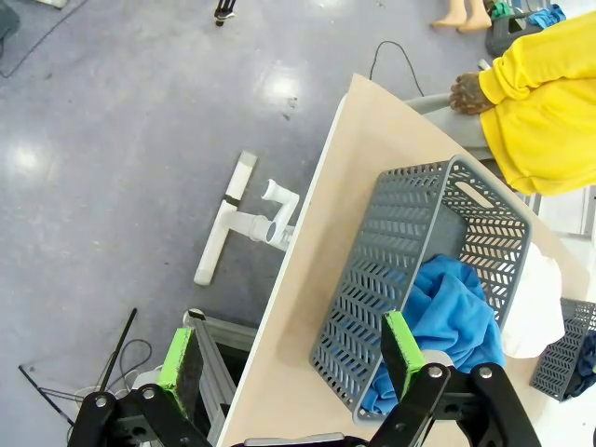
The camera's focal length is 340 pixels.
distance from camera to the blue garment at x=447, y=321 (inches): 12.1
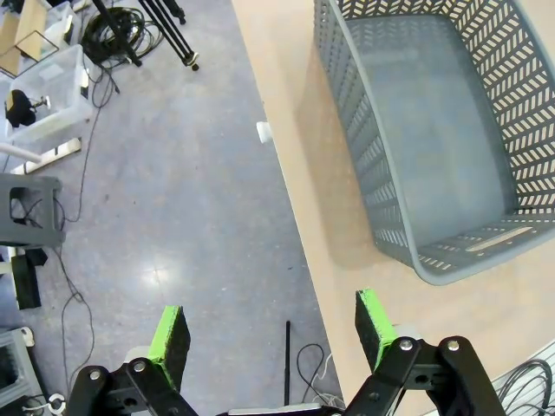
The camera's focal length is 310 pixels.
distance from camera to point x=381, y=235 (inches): 11.0
